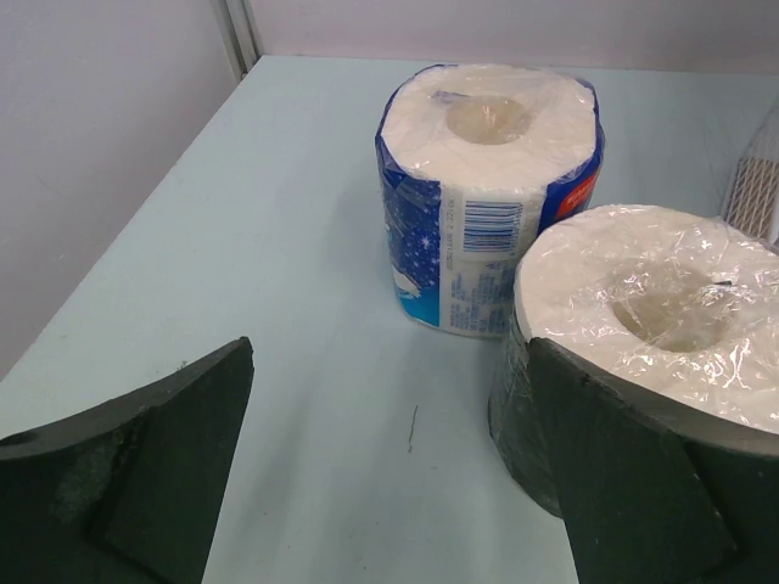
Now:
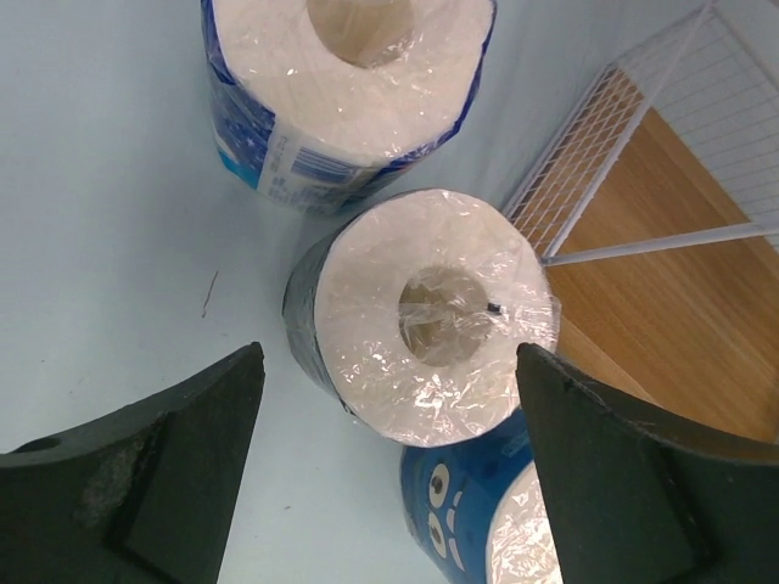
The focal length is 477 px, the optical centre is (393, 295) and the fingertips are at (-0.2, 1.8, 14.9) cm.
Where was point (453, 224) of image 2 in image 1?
[633, 224]
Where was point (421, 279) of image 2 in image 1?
[621, 272]
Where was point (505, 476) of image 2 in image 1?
out of view
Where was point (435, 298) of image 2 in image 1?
[645, 285]
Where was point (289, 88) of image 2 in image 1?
[447, 164]
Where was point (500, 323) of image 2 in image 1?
[741, 292]
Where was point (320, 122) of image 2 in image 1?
[478, 175]
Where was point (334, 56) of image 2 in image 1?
[477, 144]
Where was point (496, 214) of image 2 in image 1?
[675, 210]
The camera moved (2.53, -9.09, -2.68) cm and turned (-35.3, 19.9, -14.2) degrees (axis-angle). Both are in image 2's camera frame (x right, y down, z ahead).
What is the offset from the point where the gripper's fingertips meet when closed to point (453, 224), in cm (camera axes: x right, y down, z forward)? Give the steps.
In image 1: (633, 224)
Lens distortion: small
Corrected for the turn = (633, 224) rotated by (35.3, -19.9, 14.2) degrees = (537, -61)
Parallax in y = -61 - 224 = -285 px
Pixels from centre = -61 - 295 = -356 px
Depth = (focal length * move down - pixels from centre * move ahead) / parallax = (477 * (-9.09) - (-356) * (-2.68)) / (-285) = (-4335.93 - 954.08) / (-285) = -5290.01 / (-285) = 18.6 cm
Right of the camera = (x - centre x) * depth / focal length = (453 - 393) * 18.6 / 477 = 2.3 cm
Down from the camera = (y - centre y) * depth / focal length = (224 - 295) * 18.6 / 477 = -2.8 cm
Offset = (right, down, depth) - fingertips = (2.3, -2.8, 18.6) - (-0.2, 1.8, 14.9) = (2.5, -4.6, 3.7) cm
Between the fingers? no
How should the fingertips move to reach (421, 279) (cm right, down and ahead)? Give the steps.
In image 1: (621, 272)
Lens distortion: small
Corrected for the turn = (621, 272) rotated by (35.3, -19.9, 14.2) degrees = (501, -5)
Parallax in y = -5 - 279 = -284 px
Pixels from centre = -5 - 295 = -300 px
Depth = (focal length * move down - pixels from centre * move ahead) / parallax = (477 * (-9.09) - (-300) * (-2.68)) / (-284) = (-4335.93 - 804) / (-284) = -5139.93 / (-284) = 18.1 cm
Right of the camera = (x - centre x) * depth / focal length = (421 - 393) * 18.1 / 477 = 1.1 cm
Down from the camera = (y - centre y) * depth / focal length = (279 - 295) * 18.1 / 477 = -0.6 cm
Offset = (right, down, depth) - fingertips = (1.1, -0.6, 18.1) - (-0.2, 1.8, 14.9) = (1.3, -2.4, 3.2) cm
Between the fingers? no
